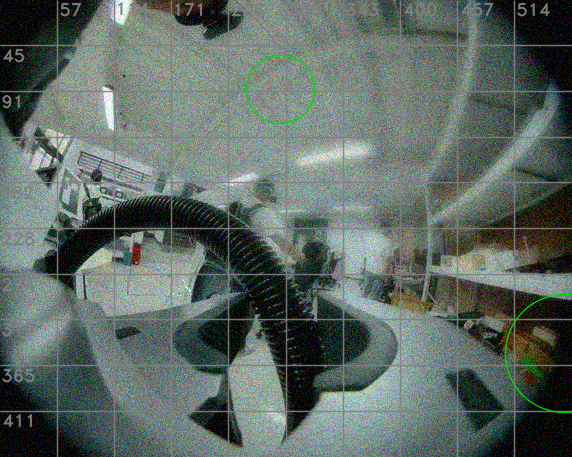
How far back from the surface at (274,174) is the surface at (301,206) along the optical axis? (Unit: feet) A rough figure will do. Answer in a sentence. My estimate is 6 feet.
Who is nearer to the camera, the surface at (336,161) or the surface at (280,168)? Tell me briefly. the surface at (336,161)
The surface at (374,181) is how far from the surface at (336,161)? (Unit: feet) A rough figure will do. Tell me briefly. Somewhere around 4 feet.
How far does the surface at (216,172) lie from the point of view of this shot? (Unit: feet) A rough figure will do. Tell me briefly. Estimated at 12 feet.
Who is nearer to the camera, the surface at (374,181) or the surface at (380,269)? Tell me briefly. The surface at (380,269).
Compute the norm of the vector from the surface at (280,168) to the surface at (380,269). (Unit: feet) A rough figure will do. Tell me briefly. Straight line: 10 feet.
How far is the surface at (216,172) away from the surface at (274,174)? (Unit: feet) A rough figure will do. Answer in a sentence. That's roughly 6 feet.
